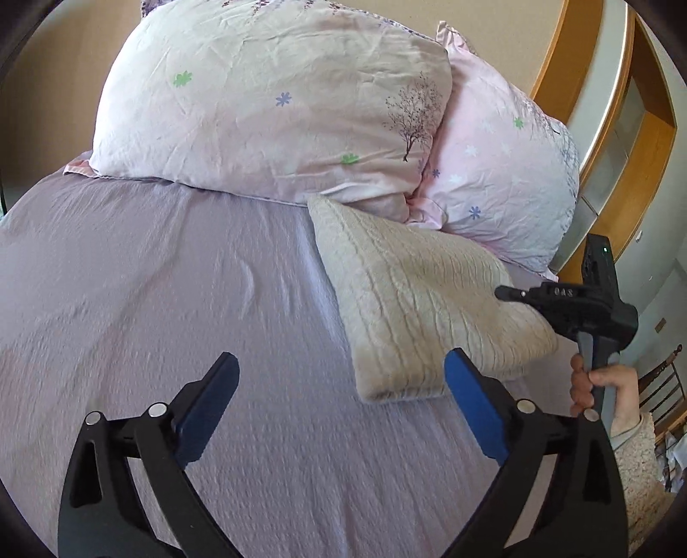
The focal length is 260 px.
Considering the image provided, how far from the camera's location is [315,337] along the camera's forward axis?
0.644 ft

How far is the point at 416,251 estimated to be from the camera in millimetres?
237

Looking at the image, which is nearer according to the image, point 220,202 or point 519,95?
point 220,202

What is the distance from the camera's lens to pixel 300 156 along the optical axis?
0.29 m

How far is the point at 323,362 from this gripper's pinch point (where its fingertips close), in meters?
0.06

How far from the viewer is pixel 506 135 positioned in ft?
1.11

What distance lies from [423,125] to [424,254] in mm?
227

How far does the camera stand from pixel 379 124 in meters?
0.31

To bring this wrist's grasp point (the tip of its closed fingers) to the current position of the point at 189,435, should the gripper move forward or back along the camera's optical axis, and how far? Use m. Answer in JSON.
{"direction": "back", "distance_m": 0.070}

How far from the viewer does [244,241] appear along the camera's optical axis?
25.7 centimetres

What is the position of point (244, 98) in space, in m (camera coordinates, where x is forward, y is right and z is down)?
(0.237, -0.113, -0.209)

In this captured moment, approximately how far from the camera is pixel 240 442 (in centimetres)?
12.1

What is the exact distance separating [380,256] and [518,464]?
0.18 m

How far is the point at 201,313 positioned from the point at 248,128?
21.4cm

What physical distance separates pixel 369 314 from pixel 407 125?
0.29 m

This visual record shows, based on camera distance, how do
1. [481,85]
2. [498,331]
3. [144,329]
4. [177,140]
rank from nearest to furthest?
[144,329] < [498,331] < [177,140] < [481,85]

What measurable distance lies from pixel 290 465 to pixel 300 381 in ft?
0.19

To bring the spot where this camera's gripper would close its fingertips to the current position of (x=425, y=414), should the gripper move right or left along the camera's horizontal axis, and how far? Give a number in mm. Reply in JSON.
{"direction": "right", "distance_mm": 63}

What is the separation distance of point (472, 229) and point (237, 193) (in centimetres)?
38.4

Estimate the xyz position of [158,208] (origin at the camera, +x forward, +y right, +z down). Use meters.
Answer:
(0.248, -0.216, -0.084)

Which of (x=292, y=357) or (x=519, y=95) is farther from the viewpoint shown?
(x=519, y=95)

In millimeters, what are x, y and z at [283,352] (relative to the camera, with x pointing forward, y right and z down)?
(178, -41, 51)

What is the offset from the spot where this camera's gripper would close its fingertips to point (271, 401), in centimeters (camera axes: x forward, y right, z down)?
(1.7, -4.3, 4.1)

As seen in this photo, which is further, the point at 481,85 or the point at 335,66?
the point at 481,85

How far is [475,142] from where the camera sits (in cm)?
35.1

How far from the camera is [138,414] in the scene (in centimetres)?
10.9

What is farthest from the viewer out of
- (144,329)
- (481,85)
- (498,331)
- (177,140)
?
(481,85)
